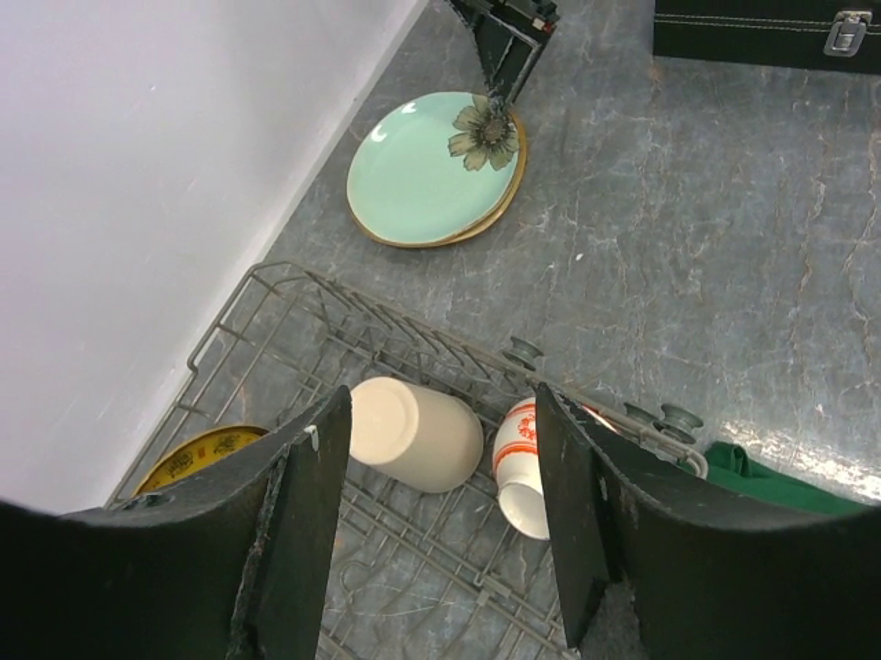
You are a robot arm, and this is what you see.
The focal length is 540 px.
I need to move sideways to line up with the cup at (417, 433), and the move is 1.9 cm left.
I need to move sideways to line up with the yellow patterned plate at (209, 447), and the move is 19.7 cm left.
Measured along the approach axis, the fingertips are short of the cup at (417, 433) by 9.8 cm.
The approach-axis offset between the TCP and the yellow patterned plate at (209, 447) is 13.1 cm.
